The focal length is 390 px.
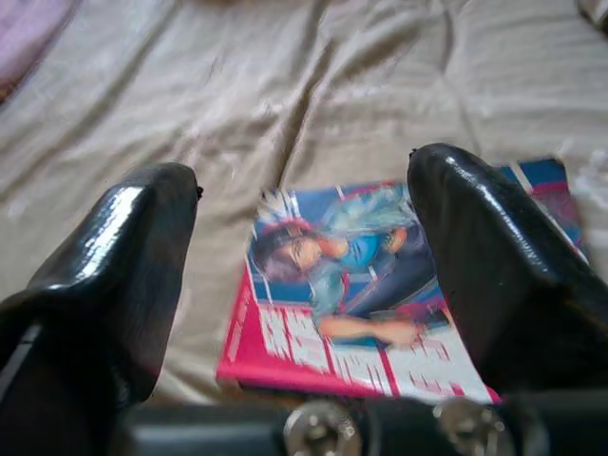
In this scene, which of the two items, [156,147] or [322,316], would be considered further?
[156,147]

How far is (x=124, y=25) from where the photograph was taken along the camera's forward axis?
0.686 metres

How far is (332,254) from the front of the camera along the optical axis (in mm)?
256

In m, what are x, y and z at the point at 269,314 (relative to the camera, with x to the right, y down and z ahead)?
(-0.020, 0.059, 0.246)

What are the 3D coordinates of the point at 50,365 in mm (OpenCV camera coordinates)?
(-35, 20, 53)

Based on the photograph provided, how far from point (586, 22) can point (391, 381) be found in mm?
345

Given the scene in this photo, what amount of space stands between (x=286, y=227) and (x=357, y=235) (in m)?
0.057

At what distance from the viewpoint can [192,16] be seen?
0.610m

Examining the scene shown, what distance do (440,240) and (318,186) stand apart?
232 mm

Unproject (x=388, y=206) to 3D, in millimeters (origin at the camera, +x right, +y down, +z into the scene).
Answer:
(61, -12, 263)

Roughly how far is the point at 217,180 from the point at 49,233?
0.194m

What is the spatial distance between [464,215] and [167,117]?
443 millimetres

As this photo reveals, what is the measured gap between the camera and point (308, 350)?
0.731ft

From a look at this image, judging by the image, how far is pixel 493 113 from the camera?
0.971 ft

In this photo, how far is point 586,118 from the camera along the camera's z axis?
0.261 meters

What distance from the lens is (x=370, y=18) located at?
437mm

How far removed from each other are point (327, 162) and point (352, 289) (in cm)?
13.0

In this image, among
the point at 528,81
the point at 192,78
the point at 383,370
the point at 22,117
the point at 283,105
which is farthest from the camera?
the point at 22,117

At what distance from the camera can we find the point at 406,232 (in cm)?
24.4

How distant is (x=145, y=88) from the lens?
517mm

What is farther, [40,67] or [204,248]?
[40,67]

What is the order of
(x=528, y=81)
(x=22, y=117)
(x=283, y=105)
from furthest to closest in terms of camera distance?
1. (x=22, y=117)
2. (x=283, y=105)
3. (x=528, y=81)
